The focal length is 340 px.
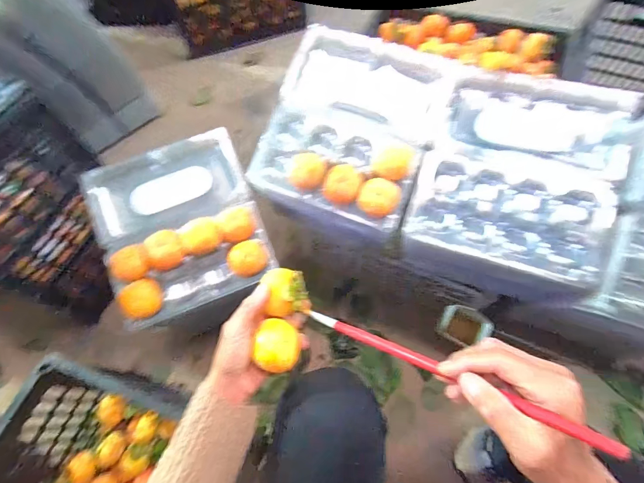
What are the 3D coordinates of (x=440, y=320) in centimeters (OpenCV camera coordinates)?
(26.5, 17.5, 75.1)

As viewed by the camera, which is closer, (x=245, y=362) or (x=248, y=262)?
(x=245, y=362)

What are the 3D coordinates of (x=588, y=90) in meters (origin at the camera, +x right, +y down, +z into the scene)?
(0.410, -0.231, 0.518)

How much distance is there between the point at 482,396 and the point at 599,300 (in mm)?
342

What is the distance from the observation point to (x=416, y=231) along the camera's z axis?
0.529m

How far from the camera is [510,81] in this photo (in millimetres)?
544

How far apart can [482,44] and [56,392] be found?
3.855 ft

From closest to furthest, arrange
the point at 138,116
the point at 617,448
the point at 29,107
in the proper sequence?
1. the point at 617,448
2. the point at 29,107
3. the point at 138,116

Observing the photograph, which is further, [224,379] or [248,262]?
[248,262]

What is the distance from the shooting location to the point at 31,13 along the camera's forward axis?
2.725ft

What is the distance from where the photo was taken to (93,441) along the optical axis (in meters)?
0.671

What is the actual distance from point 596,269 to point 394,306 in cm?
42.7

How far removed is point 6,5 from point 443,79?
39.71 inches

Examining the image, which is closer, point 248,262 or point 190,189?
point 248,262

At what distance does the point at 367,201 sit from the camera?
52.4cm

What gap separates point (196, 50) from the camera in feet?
4.075

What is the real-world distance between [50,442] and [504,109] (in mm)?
967

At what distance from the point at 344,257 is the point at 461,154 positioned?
1.218 ft

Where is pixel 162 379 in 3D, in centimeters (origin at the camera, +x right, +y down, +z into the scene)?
(-39.0, 33.6, 82.3)

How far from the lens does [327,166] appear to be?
53.6 cm

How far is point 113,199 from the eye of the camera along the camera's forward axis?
2.082ft

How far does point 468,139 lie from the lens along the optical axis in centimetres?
56.1

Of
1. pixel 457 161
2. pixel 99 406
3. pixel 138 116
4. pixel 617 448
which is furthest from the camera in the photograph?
pixel 138 116
